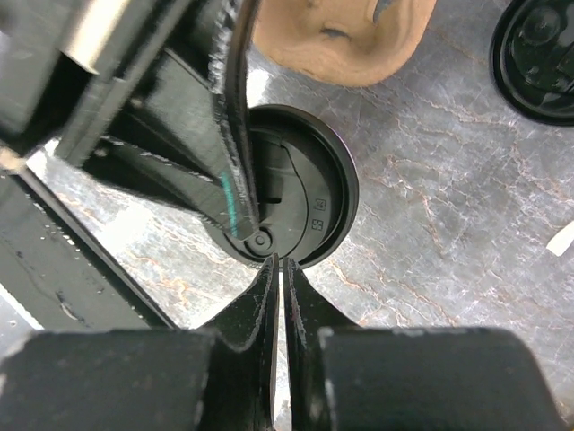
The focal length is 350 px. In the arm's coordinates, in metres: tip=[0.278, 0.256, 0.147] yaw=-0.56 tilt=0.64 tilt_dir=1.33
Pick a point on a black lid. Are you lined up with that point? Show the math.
Black lid: pixel (533, 39)
Going straight down, the gripper lands at: (293, 244)
Gap right in the image: about 0.128 m
Gap up in the image: about 0.106 m
Image right, in the arm's axes = (cos(yaw), sin(yaw)) = (cos(-0.56), sin(-0.56)) = (0.847, -0.531)
Image up, in the arm's axes = (-sin(yaw), cos(yaw)) = (0.531, 0.847)
Move = gap right * image right + gap up * image up = 0.128 * (0.847, -0.531) + 0.106 * (0.531, 0.847) = (0.165, 0.022) m
Target = tip + move = (0.278, 0.256) + (0.165, 0.022) = (0.443, 0.278) m
Length of the move = sqrt(0.165^2 + 0.022^2) = 0.166 m
Lined up (within 0.02 m)? 0.166 >= 0.02, so no
